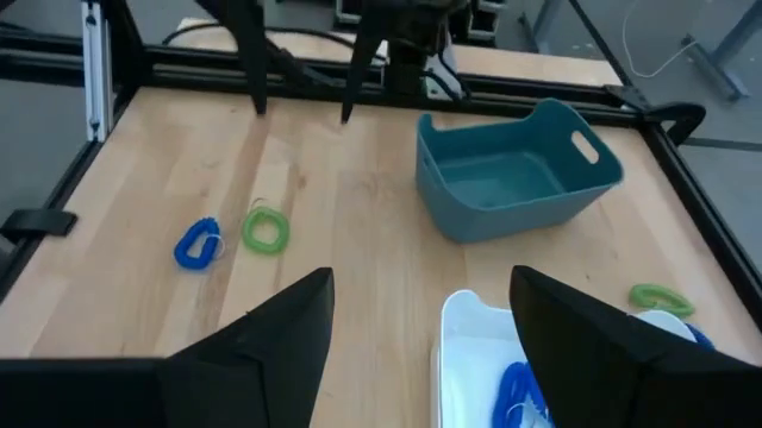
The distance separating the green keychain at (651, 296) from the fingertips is 16.2 in.
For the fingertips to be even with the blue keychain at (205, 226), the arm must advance 10.4 in.
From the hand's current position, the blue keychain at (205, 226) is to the left.
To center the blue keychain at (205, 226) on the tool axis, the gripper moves 7.5 in left and 3.6 in down.
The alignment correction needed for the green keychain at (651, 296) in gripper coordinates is 10.9 in right and 6.6 in down.
